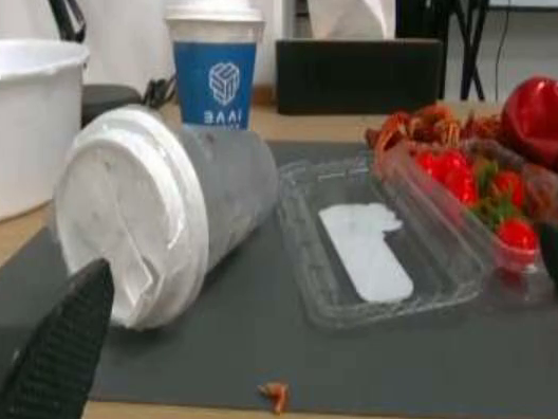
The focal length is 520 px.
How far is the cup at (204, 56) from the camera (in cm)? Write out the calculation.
True size ≈ 6.9 cm
Edges: (174, 54), (254, 61)
Size in pixels = sqrt((254 - 174)^2 + (61 - 54)^2) = 80 px
Distance = focal length * true size / size in pixels = 520 * 6.9 / 80 = 44.9 cm
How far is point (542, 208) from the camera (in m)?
0.39
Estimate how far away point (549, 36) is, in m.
2.58
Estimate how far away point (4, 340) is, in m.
0.08
